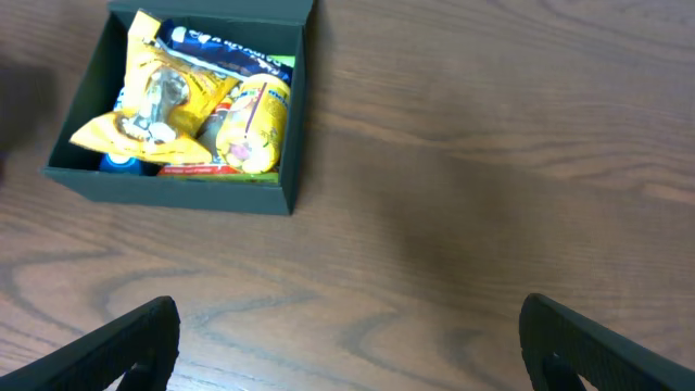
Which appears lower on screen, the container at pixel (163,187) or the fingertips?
the fingertips
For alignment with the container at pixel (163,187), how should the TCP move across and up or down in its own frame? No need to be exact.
left 16 cm, down 5 cm
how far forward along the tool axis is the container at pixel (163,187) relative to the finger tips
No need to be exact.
22 cm
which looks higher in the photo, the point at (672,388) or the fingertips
the fingertips
